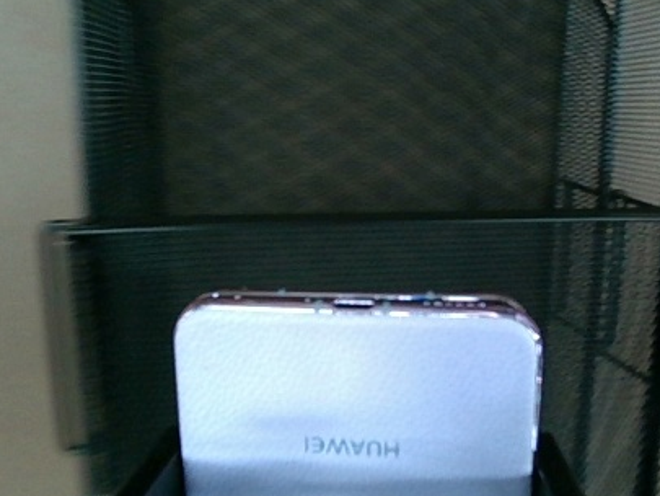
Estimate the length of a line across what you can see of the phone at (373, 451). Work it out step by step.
True size ≈ 7.4 cm
Endpoints: (181, 451), (533, 451)
Size in pixels = 533 − 181 = 352 px
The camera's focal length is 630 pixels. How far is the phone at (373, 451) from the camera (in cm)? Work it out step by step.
Distance from the camera = focal length × true size / size in pixels = 630 × 7.4 / 352 = 13.2 cm
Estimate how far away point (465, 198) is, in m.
0.392
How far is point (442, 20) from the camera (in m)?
0.368
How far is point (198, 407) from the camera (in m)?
0.131
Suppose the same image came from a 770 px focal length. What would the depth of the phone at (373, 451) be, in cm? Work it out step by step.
Distance from the camera = focal length × true size / size in pixels = 770 × 7.4 / 352 = 16.2 cm
